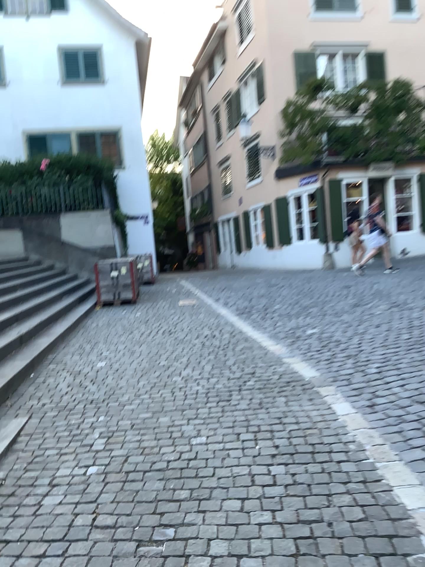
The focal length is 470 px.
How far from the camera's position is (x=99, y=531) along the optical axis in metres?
2.15

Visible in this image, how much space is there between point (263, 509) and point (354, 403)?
1.45 m

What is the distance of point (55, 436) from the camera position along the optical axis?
10.5 feet

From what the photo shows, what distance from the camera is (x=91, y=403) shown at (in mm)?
3795

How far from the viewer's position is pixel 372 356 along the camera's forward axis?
4.40m

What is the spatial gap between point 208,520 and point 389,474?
38.6 inches

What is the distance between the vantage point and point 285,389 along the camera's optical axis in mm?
3818

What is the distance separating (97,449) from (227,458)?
839 millimetres

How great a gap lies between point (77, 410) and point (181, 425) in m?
0.93

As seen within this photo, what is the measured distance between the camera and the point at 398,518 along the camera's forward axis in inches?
81.7

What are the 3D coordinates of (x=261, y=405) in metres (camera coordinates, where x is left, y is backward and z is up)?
(-0.37, -3.52, -0.95)

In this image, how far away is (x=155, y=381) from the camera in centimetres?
426

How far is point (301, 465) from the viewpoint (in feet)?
8.52

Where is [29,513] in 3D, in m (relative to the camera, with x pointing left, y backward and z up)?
(0.90, -2.32, -1.16)

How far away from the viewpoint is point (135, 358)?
4973 mm

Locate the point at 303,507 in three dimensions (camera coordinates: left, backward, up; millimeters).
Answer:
(-430, -2219, -1078)
